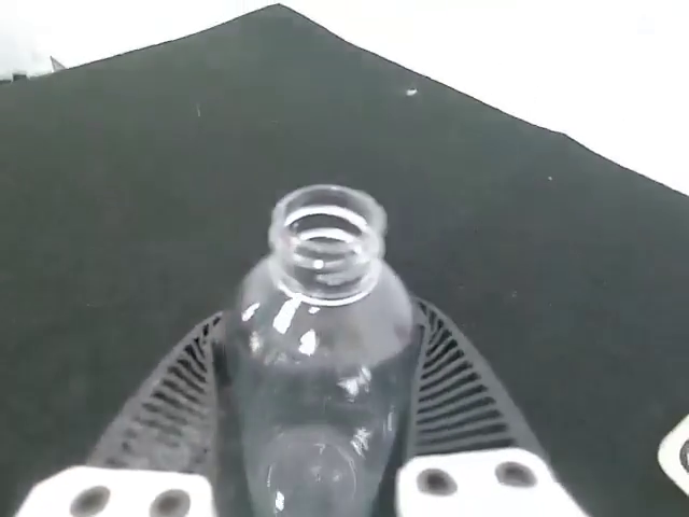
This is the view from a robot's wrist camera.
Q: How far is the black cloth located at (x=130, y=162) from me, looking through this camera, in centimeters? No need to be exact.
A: 26cm
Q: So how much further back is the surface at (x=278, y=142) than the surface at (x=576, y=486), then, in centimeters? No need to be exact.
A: 12cm
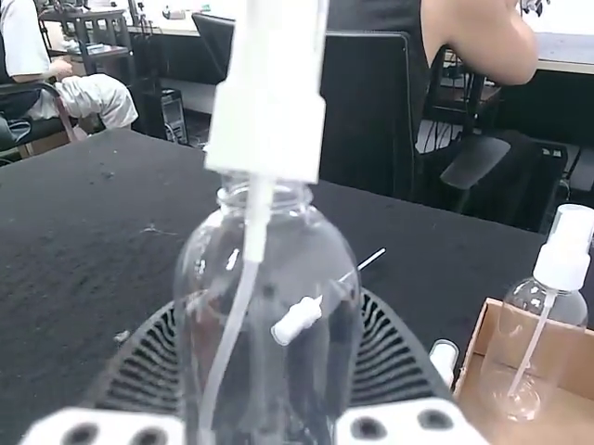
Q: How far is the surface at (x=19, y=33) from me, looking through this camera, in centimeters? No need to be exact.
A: 162cm
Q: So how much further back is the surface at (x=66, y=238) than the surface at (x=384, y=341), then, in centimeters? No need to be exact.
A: 44cm
